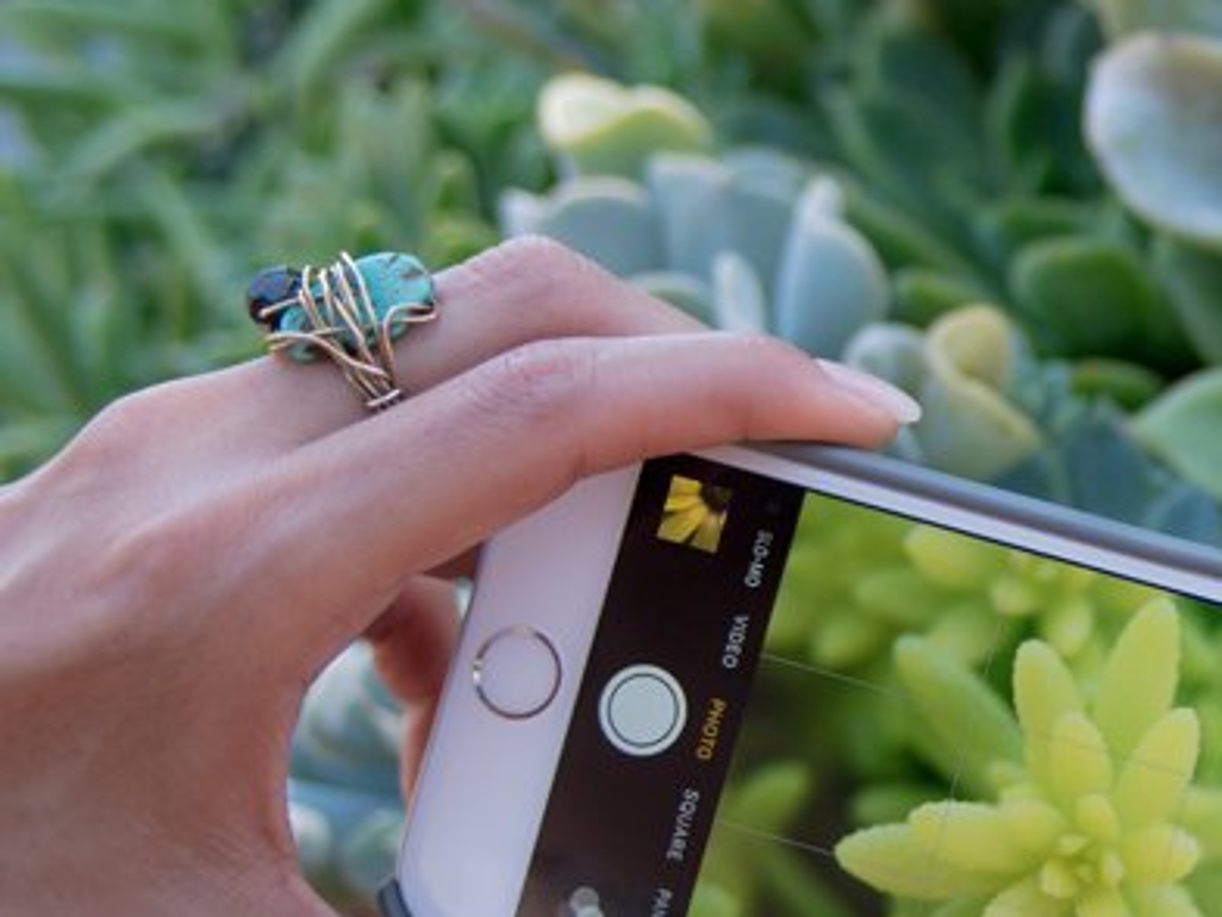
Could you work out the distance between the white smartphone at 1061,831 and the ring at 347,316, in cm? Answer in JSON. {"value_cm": 10.2}
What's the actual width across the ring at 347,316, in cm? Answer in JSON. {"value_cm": 2.1}
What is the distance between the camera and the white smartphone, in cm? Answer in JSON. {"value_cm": 41.8}
